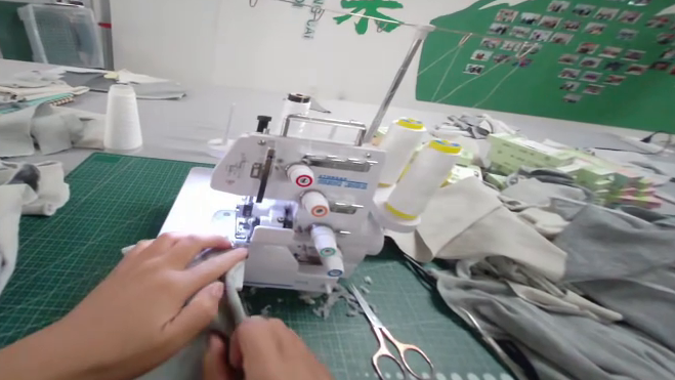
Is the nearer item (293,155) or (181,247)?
(181,247)

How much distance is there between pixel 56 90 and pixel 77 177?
53.4 cm

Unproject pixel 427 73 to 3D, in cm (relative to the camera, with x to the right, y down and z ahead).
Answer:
(80.7, -139.1, 289.3)

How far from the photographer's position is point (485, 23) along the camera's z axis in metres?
2.896

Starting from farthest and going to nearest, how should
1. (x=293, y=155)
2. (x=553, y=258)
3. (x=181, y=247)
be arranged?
1. (x=553, y=258)
2. (x=293, y=155)
3. (x=181, y=247)

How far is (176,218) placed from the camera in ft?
1.088

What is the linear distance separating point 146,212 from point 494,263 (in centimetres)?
51.3

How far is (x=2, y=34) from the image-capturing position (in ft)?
5.077

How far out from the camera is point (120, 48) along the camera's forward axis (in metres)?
2.468

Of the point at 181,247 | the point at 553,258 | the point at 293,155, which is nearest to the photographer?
the point at 181,247

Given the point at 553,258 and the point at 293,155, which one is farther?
the point at 553,258

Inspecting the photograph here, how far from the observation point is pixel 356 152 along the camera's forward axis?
0.316 meters

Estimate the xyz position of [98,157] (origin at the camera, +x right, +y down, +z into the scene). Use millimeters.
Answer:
(-465, -76, 536)

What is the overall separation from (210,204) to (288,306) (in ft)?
0.580

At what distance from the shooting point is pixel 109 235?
40.4cm

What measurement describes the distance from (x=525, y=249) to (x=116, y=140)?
2.328 ft

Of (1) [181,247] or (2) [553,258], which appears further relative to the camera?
(2) [553,258]

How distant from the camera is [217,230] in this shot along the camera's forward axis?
1.069ft

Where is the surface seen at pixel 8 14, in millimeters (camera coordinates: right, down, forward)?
(-2146, -1491, 1435)

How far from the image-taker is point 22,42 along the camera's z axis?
1.653 metres

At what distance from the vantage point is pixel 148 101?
0.854 m

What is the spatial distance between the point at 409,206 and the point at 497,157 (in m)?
0.638

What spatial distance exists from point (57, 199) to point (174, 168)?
0.206 meters
